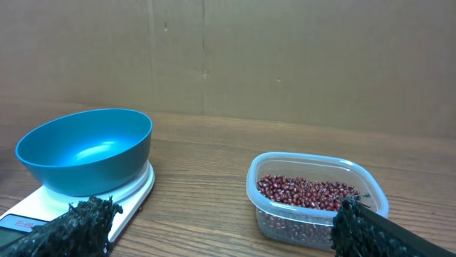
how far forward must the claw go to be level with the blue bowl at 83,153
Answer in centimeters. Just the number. 25.1
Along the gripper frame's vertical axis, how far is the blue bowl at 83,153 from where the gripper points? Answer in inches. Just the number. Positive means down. 4.9
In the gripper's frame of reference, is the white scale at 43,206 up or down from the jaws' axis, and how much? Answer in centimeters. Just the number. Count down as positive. 15.0
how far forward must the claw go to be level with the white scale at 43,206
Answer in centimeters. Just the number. 15.8
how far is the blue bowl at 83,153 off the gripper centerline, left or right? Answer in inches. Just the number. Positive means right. -9.3
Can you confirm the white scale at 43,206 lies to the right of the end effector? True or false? false
